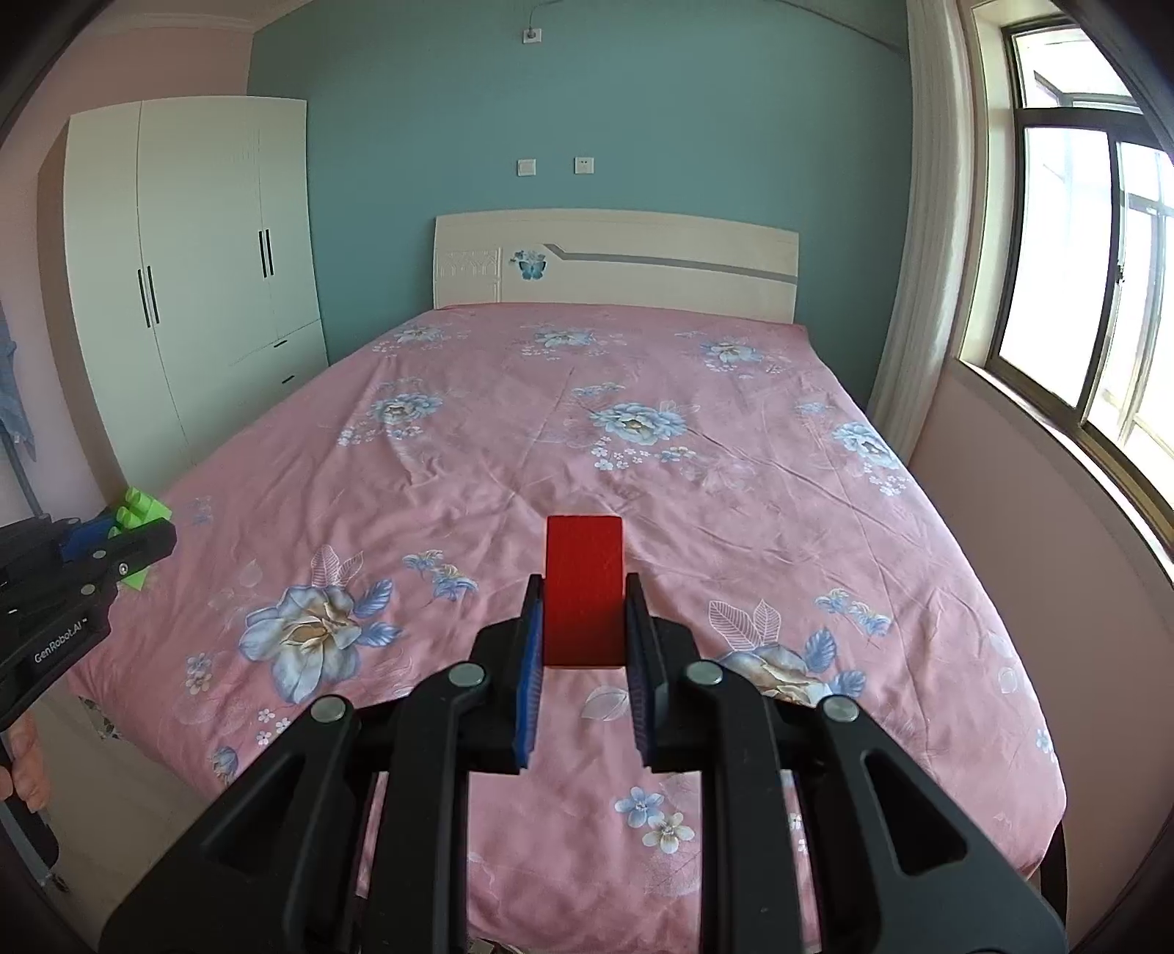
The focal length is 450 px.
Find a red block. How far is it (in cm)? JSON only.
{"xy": [585, 548], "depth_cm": 11.2}
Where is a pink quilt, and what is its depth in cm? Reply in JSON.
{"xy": [352, 538], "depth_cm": 67.6}
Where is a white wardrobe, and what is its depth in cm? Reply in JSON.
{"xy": [221, 296], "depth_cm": 152.5}
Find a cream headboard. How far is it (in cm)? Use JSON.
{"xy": [580, 256], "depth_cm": 192.3}
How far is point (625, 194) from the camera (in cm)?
178.2
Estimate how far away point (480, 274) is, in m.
2.023
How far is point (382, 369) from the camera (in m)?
1.376
